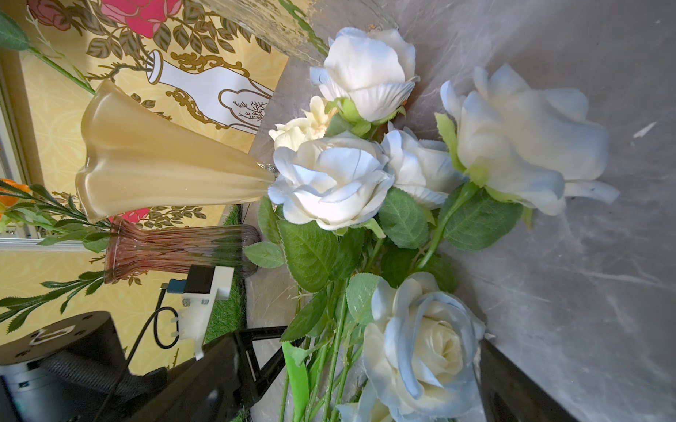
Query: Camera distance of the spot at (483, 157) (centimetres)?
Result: I'd say 11.8 cm.
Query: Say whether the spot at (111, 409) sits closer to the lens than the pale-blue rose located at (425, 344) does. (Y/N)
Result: N
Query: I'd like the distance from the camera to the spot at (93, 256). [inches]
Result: Looks like 28.8 in.
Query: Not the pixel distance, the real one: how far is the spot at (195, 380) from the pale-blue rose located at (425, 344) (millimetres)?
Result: Best guess: 118 mm.
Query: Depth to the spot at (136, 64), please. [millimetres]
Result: It's 471 mm away.
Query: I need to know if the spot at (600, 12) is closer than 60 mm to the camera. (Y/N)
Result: N
